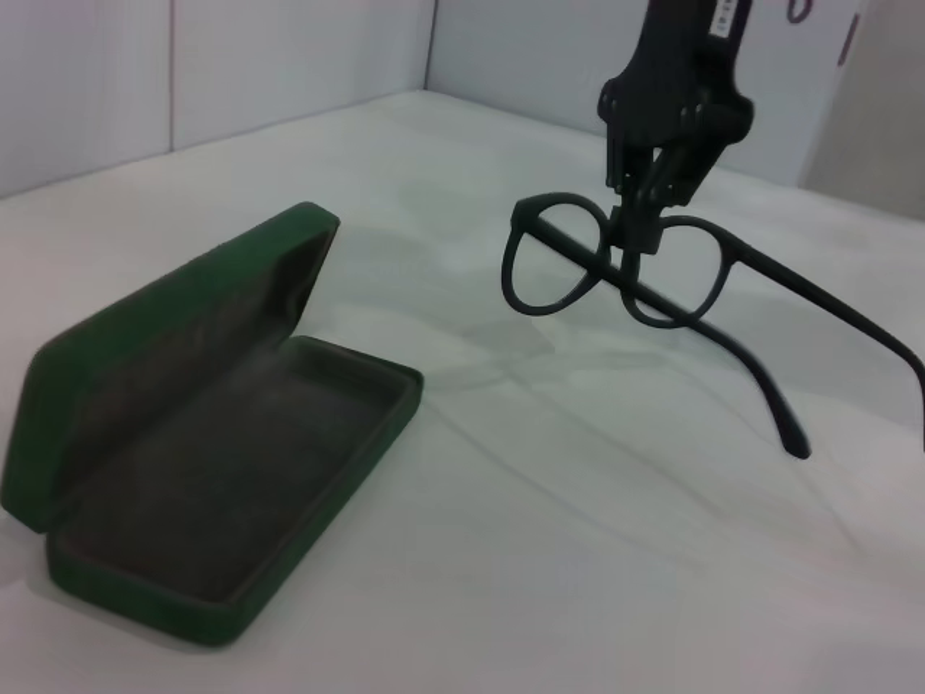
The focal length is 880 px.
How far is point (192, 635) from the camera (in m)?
0.253
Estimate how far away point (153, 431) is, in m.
0.301
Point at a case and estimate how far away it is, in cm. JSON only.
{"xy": [204, 479], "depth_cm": 30.7}
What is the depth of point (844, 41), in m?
0.764
